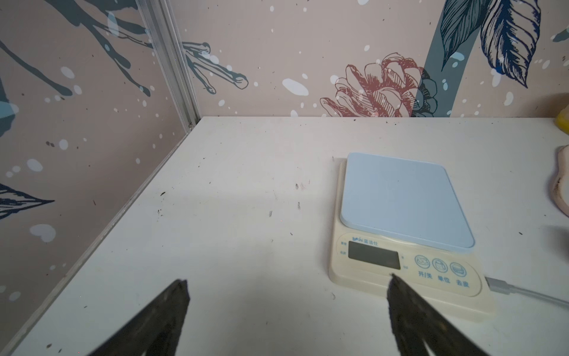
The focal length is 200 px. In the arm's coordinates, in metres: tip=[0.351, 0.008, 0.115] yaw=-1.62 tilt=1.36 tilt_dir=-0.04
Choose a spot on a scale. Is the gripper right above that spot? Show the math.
Scale: at (402, 229)
Spot straight below the gripper: (286, 349)
Error right in the picture ≈ 0.123 m
Error up in the picture ≈ 0.087 m
Picture right, in the arm's axes = (cos(yaw), sin(yaw)) = (cos(-1.62), sin(-1.62)) = (-0.049, -0.999)
Picture up, in the arm's axes = (-sin(yaw), cos(yaw)) = (0.999, -0.049)
Move = error right · picture right + error up · picture up = 0.123 · (-0.049, -0.999) + 0.087 · (0.999, -0.049) = (0.081, -0.127) m
Goal = tip + move = (0.351, 0.008) + (0.081, -0.127) = (0.432, -0.119) m
Distance to move = √(0.081² + (-0.127)²) = 0.151 m
Lined up (within 0.02 m)? 0.151 ≥ 0.02, so no
